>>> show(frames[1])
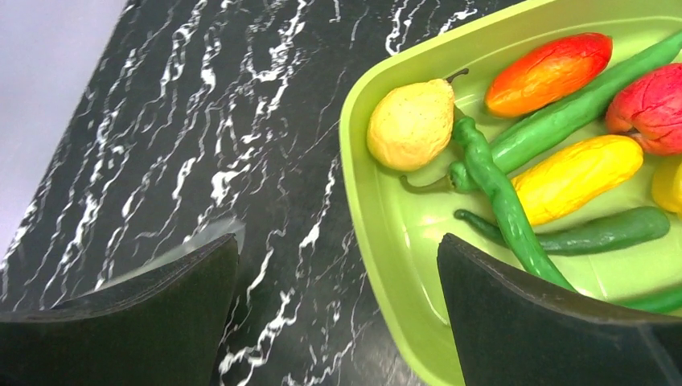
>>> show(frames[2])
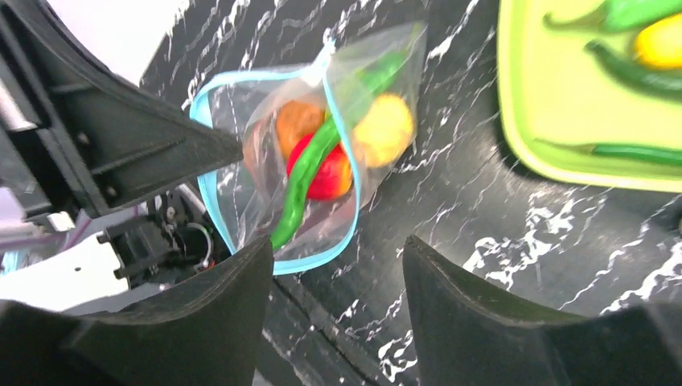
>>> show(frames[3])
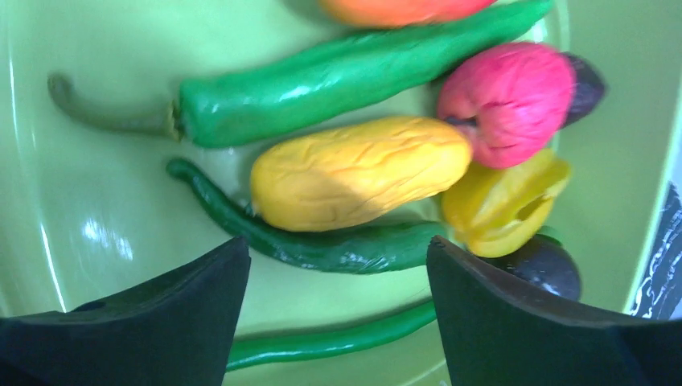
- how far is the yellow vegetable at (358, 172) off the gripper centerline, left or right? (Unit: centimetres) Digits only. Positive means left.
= -1.0
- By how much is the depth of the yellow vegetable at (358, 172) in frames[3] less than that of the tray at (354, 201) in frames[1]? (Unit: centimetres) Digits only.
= 12.3
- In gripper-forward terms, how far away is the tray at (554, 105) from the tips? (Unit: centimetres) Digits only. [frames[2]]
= 22.1
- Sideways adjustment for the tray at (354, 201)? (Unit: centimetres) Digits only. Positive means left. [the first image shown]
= -1.3
